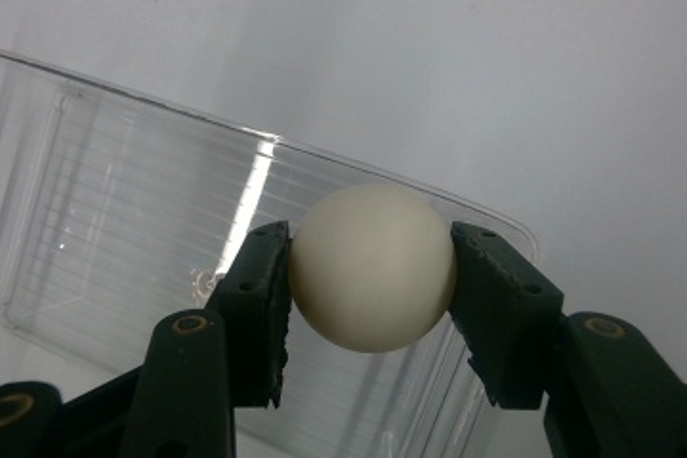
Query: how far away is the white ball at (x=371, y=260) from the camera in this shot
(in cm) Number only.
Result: 8
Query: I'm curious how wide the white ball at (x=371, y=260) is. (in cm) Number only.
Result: 3
